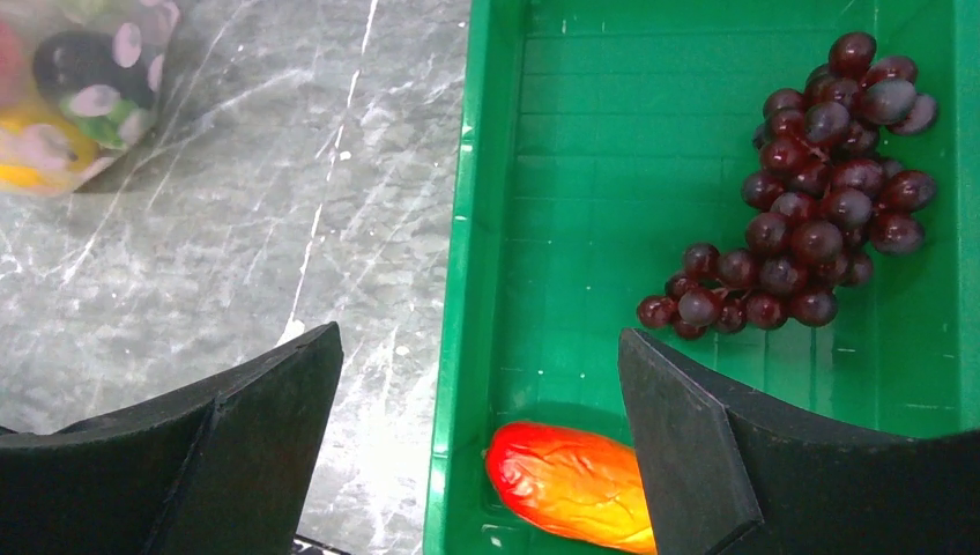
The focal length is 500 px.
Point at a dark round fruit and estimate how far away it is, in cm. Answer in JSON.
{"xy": [896, 234], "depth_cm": 22.8}
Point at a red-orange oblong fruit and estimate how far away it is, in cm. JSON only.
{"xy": [563, 473], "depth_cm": 25.2}
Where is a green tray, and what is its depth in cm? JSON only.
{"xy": [621, 86], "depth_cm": 31.9}
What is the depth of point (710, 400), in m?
0.087
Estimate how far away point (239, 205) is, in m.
0.363
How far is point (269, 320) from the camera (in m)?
0.348
